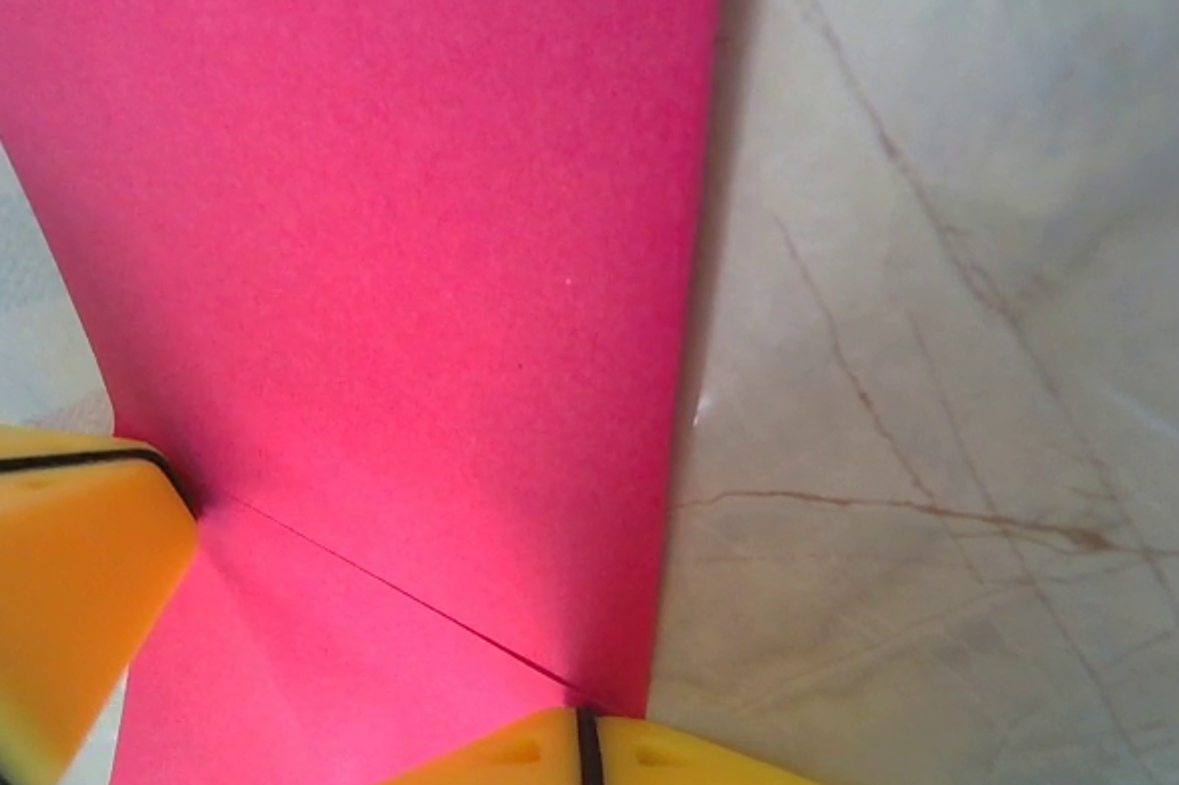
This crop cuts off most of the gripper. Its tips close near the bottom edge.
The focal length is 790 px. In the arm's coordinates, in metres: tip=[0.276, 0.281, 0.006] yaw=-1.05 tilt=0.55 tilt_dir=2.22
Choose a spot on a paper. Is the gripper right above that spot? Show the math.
Paper: at (368, 217)
Spot straight below the gripper: (598, 748)
Gap right in the picture ≈ -0.023 m
Gap up in the picture ≈ 0.060 m
Picture right, in the arm's axes = (cos(yaw), sin(yaw)) = (cos(-1.05), sin(-1.05)) = (0.498, -0.867)
Picture up, in the arm's axes = (-sin(yaw), cos(yaw)) = (0.867, 0.498)
Move = gap right × picture right + gap up × picture up = -0.023 × (0.498, -0.867) + 0.060 × (0.867, 0.498) = (0.041, 0.050) m
Target = tip + move = (0.276, 0.281) + (0.041, 0.050) = (0.317, 0.331) m
Length of the move = √(0.041² + 0.050²) = 0.065 m
Lined up (within 0.02 m)? 0.065 ≥ 0.02, so no
